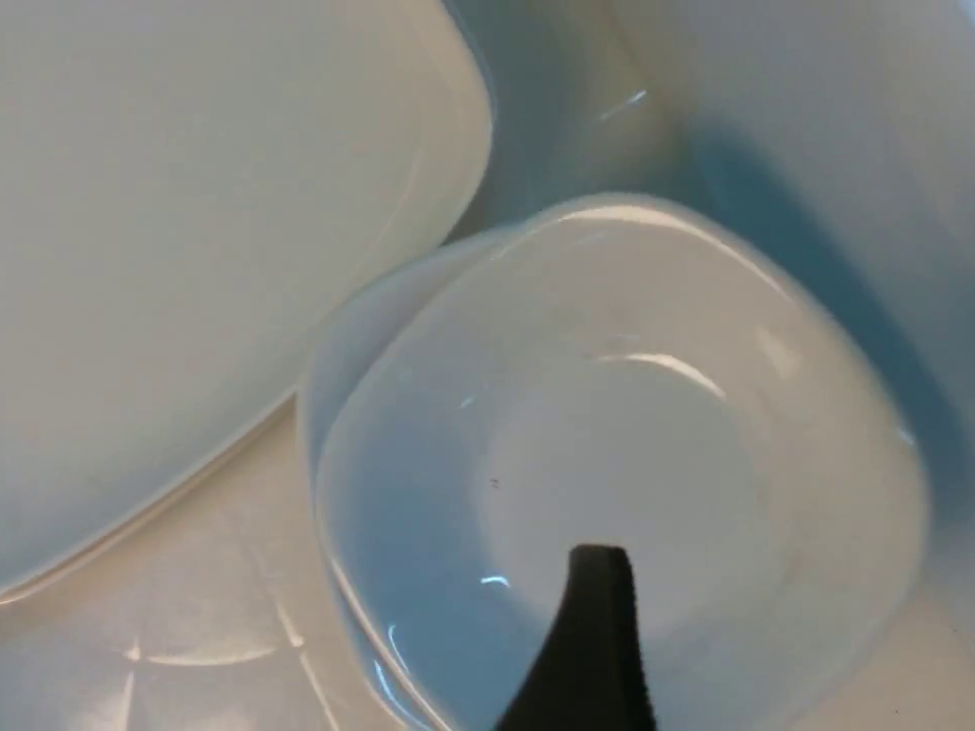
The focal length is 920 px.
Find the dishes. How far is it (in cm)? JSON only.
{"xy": [611, 425], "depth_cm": 23.1}
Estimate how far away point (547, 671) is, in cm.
8.6
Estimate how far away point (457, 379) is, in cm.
22.9
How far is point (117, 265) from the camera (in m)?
0.274
